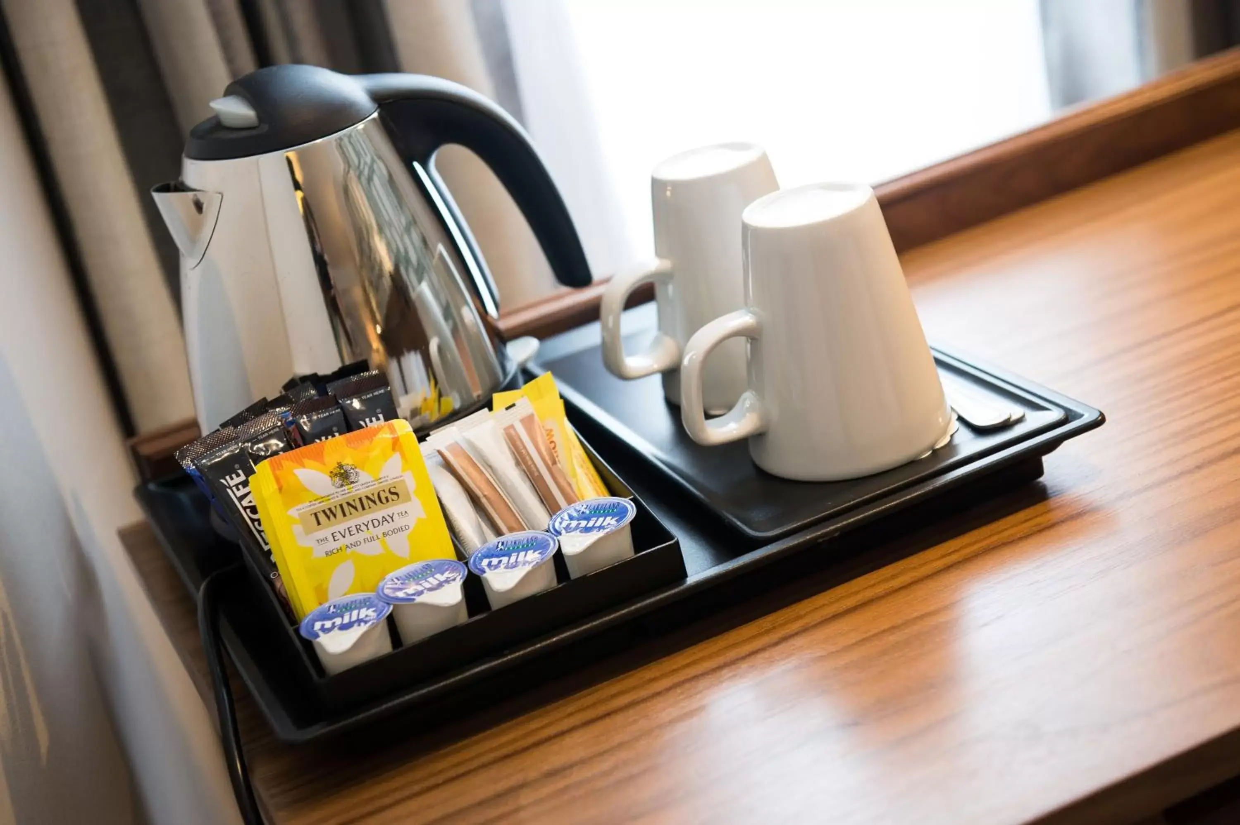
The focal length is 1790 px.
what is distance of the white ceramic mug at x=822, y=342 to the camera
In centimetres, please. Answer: About 65.5 cm from the camera.
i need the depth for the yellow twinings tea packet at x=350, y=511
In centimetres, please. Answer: That's 64.8 cm.
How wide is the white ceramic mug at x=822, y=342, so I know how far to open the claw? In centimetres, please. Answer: About 10.8 cm across.
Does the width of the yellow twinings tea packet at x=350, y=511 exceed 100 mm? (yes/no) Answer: no
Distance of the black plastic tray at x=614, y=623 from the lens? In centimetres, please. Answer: Somewhere near 63.3 cm.
